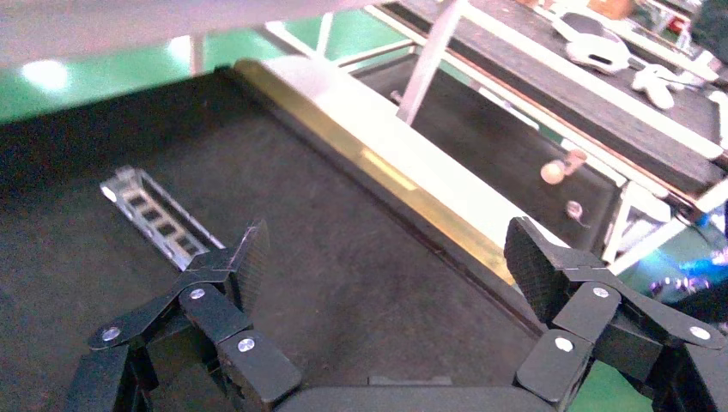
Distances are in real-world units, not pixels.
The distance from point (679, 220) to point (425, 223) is 855 mm.
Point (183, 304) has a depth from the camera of 99 mm.
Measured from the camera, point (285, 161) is 434 mm away.
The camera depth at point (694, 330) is 90 mm.
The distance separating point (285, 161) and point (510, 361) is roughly 321 mm.
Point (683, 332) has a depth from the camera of 90 mm.
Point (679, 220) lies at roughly 917 mm from the camera.
